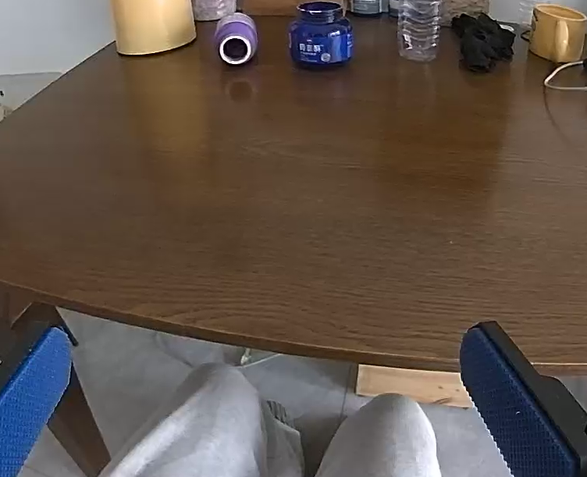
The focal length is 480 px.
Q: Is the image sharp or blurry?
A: The image is reasonably clear, though slightly soft in its fine detail.
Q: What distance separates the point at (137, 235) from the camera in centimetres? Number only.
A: 37.4
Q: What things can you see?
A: I can see a brown table, a blue jar, a purple cylindrical item, clear plastic bottles, a yellow mug, a crumpled black item, a white cable, blue and black gripper fingers and a person's knees.
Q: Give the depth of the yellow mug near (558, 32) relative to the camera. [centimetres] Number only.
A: 60.0
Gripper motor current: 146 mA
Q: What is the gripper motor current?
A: The gripper motor current is 146 mA.
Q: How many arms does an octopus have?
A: An octopus has eight arms.
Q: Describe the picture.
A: A dark brown wooden table with assorted containers along its far edge is seen from the side where someone in light grey trousers is sitting, with two blue and black gripper fingers at the bottom corners.
